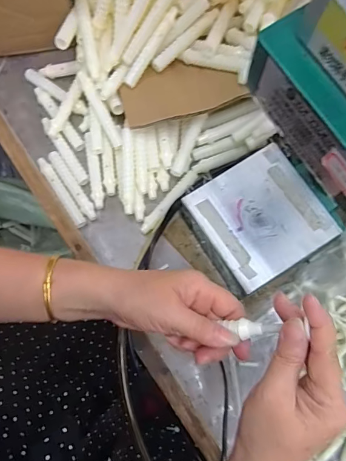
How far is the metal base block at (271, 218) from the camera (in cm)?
42.1
